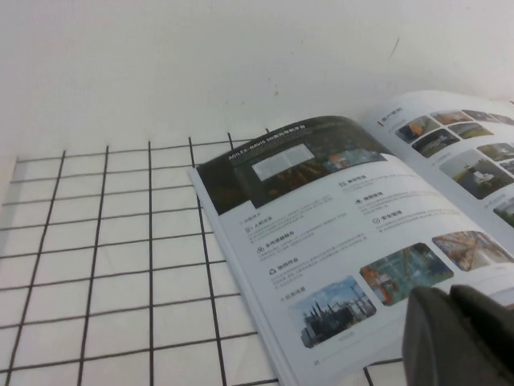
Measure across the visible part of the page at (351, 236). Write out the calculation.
Physical size ~ 19.7 cm
Edges: (240, 287), (442, 196)
Size in the image = sqrt((442 - 240)**2 + (287 - 196)**2) = 222 px
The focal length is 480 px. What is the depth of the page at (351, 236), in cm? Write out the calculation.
Depth = focal length * physical size / size in the image = 480 * 19.7 / 222 = 42.6 cm
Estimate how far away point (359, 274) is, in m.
0.367
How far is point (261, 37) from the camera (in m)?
0.538
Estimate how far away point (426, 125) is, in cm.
53.0
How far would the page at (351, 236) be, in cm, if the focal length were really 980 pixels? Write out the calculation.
Depth = focal length * physical size / size in the image = 980 * 19.7 / 222 = 87.0 cm
